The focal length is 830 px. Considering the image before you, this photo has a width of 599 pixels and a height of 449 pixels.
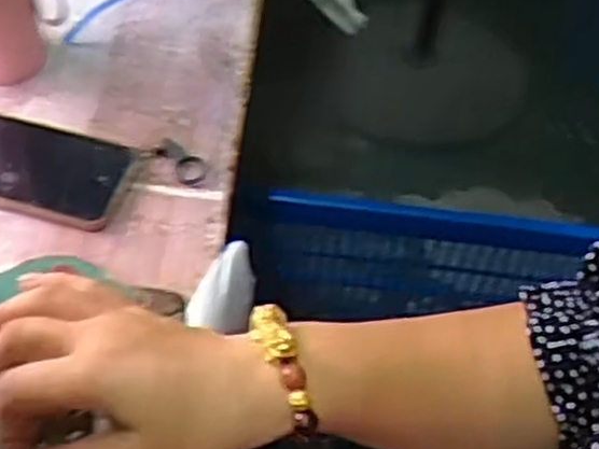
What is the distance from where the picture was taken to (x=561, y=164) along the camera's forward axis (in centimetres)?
180.6

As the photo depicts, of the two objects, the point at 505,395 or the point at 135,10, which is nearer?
the point at 505,395

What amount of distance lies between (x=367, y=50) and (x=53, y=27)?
105.8 cm

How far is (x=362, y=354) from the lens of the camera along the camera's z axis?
0.396 m

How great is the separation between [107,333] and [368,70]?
1364 mm

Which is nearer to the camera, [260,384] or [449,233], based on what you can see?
[260,384]

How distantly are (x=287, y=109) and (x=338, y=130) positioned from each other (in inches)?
4.96

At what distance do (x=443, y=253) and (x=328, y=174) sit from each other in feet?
1.993

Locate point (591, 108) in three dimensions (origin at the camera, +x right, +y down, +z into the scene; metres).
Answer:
(0.627, -0.250, 1.828)

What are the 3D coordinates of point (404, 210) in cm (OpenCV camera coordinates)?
(13.0, -1.7, 104.3)

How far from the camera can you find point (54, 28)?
67.8cm

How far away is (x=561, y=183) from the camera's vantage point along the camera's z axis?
1.795 metres

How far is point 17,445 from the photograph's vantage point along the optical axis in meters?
0.382

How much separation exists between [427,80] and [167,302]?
137.0 centimetres

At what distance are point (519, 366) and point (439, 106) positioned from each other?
138.7 cm

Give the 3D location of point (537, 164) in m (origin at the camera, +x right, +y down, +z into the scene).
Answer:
(0.501, -0.127, 1.793)

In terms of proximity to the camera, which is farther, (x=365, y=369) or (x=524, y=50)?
(x=524, y=50)

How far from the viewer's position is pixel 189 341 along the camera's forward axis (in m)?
0.385

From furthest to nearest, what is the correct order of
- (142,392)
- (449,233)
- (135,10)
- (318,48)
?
(318,48) > (449,233) > (135,10) > (142,392)

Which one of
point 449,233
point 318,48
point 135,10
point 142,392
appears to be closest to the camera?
point 142,392

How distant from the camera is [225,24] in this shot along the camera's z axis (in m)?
0.712

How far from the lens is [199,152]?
2.011 ft

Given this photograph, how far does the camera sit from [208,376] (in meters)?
0.366
